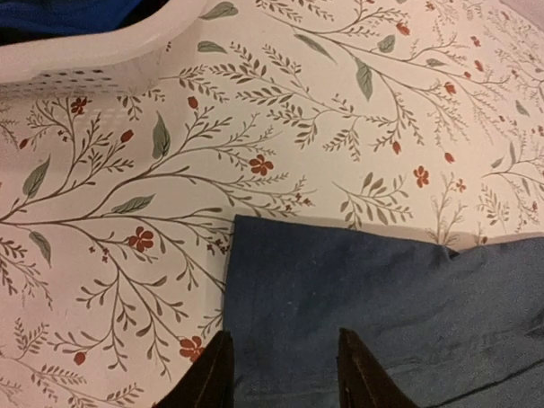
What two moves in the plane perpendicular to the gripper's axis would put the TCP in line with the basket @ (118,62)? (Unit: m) 0.058 left; 0.088 up
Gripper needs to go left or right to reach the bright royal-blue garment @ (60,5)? left
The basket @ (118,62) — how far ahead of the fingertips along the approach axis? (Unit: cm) 3.8
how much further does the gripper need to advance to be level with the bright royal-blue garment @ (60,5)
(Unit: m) 0.103
